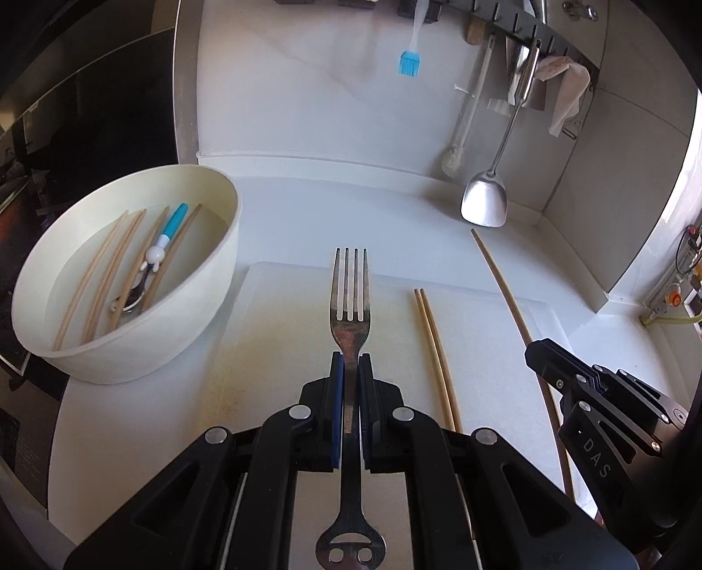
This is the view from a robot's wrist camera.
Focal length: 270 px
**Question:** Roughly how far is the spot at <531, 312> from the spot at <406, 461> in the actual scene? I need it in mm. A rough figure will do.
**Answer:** 315 millimetres

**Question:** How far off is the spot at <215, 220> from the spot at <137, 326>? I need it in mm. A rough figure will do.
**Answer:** 200 millimetres

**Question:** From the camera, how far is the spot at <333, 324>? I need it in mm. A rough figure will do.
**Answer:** 148 millimetres

